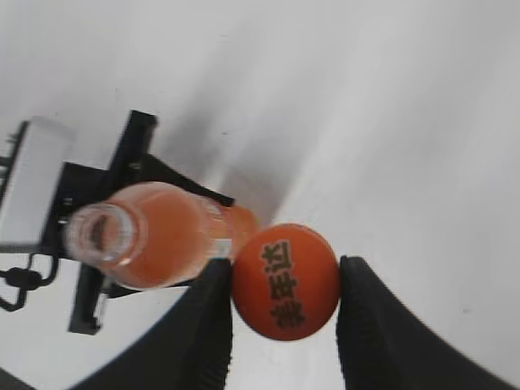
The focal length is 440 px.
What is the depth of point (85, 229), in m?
0.191
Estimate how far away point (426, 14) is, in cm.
41.7
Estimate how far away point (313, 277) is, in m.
0.114
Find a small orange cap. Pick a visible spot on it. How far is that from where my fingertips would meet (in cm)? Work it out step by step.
Where the fingertips would meet: at (287, 293), depth ≈ 12.1 cm
Small orange cap: at (286, 281), depth ≈ 11.2 cm
Ahead = object depth − fingertip depth = 11.2 − 12.1 = -0.9 cm
Right of the fingertips ≈ 0.0 cm
Down from the fingertips ≈ -0.5 cm
Distance = √(ahead² + right² + down²) = √((-0.9)² + 0.0² + (-0.5)²) = 1.0 cm
